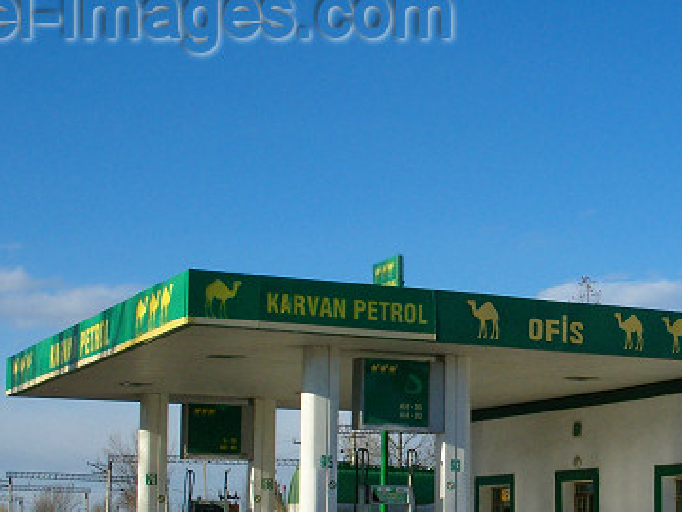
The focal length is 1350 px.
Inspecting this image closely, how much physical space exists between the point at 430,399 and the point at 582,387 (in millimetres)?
6148

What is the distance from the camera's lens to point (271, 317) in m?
22.2

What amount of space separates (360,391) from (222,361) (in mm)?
3448

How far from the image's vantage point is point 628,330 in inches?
972

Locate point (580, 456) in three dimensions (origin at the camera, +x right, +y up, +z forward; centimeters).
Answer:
(556, -464, 3107)

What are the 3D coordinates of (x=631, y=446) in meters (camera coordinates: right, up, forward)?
(6.37, -4.17, 29.34)

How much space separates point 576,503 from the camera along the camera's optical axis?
31.4m

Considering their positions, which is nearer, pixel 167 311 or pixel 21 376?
pixel 167 311

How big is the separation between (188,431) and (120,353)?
7.82 metres

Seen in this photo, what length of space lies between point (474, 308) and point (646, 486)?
7525 millimetres

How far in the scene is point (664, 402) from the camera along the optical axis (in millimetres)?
28464

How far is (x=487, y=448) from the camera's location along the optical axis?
114ft

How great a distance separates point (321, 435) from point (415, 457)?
37851mm

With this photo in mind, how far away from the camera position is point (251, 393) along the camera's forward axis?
32.5 m

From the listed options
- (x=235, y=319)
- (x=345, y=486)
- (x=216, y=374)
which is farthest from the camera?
(x=345, y=486)

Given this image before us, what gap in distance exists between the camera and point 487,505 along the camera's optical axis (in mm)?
34989

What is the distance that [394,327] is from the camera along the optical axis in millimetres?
23172

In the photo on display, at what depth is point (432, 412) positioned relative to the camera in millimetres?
25132

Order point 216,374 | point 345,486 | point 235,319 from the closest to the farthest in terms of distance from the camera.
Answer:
point 235,319
point 216,374
point 345,486

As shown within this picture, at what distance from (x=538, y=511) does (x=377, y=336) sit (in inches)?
436

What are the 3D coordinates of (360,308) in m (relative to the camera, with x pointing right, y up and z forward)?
(0.34, -0.89, 22.94)

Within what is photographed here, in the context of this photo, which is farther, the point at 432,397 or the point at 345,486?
the point at 345,486

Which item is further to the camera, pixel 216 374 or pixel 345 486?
pixel 345 486
